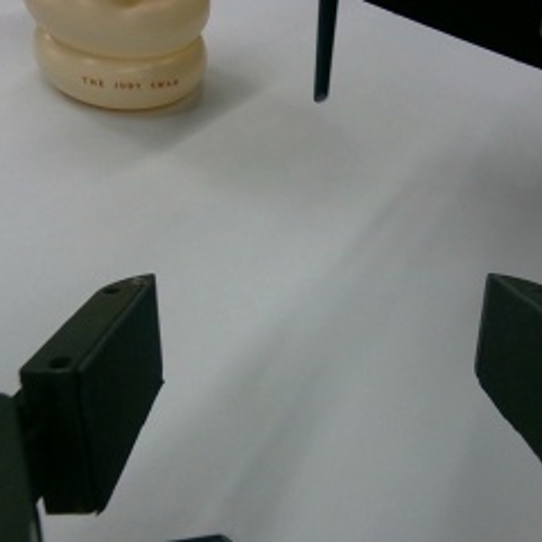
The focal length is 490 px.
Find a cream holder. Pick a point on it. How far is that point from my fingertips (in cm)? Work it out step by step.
Where the fingertips would meet: pixel (323, 303), depth ≈ 11.4 cm
Cream holder: pixel (120, 48), depth ≈ 25.7 cm
Forward = object depth - fingertip depth = 25.7 - 11.4 = 14.3 cm
Right of the fingertips ≈ -9.5 cm
Down from the fingertips ≈ -12.5 cm
Distance = √(forward² + right² + down²) = √(14.3² + (-9.5)² + (-12.5)²) = 21.2 cm
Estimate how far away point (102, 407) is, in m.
0.075
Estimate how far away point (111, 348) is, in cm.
7.8
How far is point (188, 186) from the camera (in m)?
0.261
